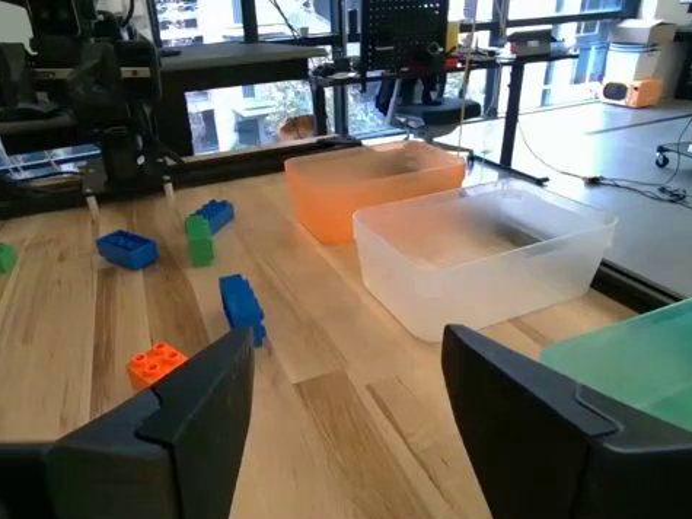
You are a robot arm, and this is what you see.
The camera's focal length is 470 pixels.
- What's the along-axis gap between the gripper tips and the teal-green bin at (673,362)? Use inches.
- 6.0in
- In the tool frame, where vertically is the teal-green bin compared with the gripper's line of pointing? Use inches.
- down 4.0in
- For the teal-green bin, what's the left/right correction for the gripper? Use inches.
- right 8.3in
